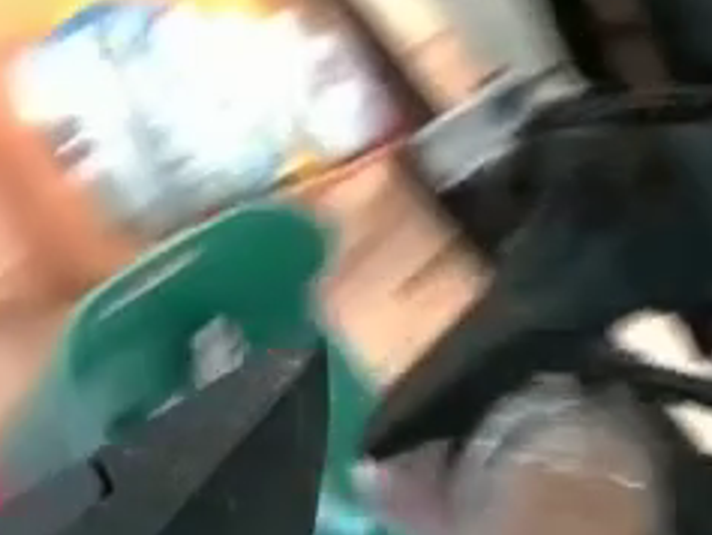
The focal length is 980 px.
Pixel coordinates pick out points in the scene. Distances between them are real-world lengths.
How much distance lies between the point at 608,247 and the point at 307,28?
1.706ft

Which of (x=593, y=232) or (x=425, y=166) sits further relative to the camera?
(x=425, y=166)

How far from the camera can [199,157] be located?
53.5cm

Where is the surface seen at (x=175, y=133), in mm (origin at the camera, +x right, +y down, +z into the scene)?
(-94, -72, 530)

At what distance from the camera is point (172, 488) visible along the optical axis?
0.073 meters

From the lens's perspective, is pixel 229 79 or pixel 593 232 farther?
pixel 229 79

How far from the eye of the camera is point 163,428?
0.085 m

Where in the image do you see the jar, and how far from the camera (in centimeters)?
(545,509), 15.9 centimeters

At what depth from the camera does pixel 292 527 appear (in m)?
0.095

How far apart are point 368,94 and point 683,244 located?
512mm

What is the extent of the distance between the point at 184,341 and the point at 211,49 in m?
0.174

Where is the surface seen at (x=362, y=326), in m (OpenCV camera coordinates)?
(0.006, 0.038, 0.663)

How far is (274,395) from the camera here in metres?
0.090

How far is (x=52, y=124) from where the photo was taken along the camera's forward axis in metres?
0.525

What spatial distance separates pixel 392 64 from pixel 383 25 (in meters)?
0.035

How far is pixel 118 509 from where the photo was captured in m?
0.070

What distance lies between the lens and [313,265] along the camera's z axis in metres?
0.539

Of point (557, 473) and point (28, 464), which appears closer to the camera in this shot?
point (557, 473)
